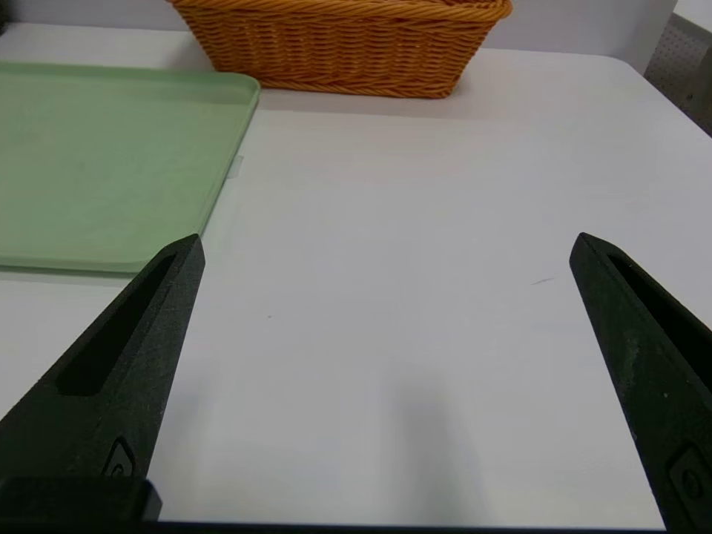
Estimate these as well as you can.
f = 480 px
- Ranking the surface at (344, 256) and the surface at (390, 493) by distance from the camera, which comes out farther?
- The surface at (344, 256)
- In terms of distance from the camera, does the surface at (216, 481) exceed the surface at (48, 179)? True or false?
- False
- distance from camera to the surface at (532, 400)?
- 0.213 m
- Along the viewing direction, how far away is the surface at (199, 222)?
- 0.288 m
